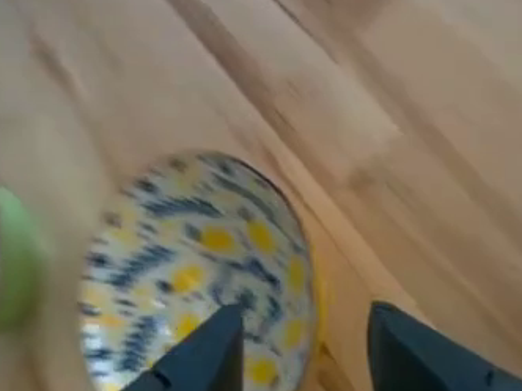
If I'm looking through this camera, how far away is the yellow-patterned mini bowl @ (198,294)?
around 25.7 cm
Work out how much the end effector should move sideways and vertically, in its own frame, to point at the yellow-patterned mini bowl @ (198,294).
4.3 cm to the left, 6.2 cm down
